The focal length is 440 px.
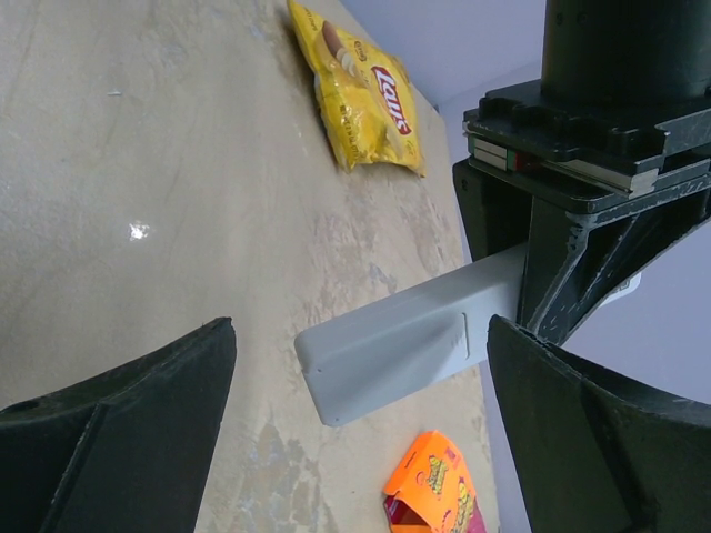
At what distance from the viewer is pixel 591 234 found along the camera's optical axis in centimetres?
14.8

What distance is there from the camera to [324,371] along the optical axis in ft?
0.48

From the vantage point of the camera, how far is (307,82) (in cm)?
43.2

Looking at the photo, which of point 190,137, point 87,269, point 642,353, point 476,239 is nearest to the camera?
point 476,239

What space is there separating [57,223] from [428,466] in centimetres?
36.2

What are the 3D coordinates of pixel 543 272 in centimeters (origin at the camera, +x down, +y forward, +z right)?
(0.0, 14.7, 6.1)

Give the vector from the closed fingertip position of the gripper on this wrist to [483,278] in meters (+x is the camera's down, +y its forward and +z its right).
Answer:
(-0.016, 0.015, 0.046)

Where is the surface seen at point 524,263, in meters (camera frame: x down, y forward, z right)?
(-0.003, 0.157, 0.058)

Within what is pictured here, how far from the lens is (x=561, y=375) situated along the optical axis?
0.303 ft

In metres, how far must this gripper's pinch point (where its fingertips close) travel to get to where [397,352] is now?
0.02

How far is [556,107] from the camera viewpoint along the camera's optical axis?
14.1 centimetres

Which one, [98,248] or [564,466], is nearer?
[564,466]

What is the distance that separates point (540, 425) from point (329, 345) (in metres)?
0.07

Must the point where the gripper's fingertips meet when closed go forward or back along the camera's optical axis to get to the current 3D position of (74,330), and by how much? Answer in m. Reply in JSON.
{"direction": "forward", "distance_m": 0.063}

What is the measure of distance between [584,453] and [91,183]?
0.840 feet

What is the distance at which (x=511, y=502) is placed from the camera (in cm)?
60.3

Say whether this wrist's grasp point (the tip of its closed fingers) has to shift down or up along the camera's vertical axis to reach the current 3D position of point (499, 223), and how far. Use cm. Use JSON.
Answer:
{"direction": "up", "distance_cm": 3.8}

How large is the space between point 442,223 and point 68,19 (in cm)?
51.2

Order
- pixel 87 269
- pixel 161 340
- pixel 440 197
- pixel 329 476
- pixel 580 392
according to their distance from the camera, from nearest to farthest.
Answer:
pixel 580 392 < pixel 87 269 < pixel 161 340 < pixel 329 476 < pixel 440 197

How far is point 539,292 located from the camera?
0.501 feet

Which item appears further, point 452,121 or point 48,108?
point 452,121

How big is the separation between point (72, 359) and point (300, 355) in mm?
131

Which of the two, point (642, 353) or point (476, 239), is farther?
point (642, 353)

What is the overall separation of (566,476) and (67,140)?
267 mm

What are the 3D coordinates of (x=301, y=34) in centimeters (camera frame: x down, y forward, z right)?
(-22.4, 40.8, -5.9)

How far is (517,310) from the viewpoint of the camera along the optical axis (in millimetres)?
168

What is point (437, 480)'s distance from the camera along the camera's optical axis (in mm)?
407
